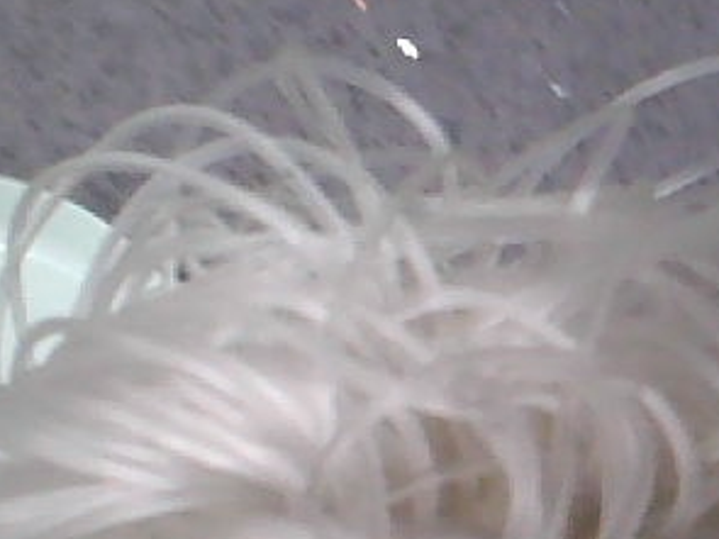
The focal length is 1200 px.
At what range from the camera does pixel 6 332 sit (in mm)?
365

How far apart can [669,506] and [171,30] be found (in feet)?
1.167

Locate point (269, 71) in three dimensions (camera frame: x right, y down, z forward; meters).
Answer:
(-0.030, -0.067, 0.414)

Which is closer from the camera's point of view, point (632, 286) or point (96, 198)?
point (632, 286)

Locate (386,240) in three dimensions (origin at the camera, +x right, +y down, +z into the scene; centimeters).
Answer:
(0.3, -0.3, 12.4)

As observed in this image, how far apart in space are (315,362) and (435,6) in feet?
1.107

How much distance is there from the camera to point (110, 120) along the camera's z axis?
1.347 ft

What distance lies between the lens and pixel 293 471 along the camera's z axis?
104 mm

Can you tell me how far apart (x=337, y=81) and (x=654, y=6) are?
0.380 feet

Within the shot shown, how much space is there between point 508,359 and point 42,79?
1.125 ft

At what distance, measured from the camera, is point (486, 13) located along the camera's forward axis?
16.80 inches

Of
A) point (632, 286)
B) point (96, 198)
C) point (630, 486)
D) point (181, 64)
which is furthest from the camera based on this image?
point (181, 64)

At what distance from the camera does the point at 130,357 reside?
4.47 inches

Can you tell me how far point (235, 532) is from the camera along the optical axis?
102 millimetres

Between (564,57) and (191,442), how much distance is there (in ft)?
1.093

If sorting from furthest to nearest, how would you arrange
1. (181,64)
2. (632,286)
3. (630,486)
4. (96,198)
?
1. (181,64)
2. (96,198)
3. (632,286)
4. (630,486)

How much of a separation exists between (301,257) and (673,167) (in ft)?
0.974

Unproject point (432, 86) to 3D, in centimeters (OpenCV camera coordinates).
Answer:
(2.5, -6.2, 41.3)

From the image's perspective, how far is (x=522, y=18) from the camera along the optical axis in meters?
0.425

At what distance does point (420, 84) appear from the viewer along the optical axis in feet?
1.358

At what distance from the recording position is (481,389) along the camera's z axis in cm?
10.5

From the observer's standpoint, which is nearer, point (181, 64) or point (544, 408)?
point (544, 408)
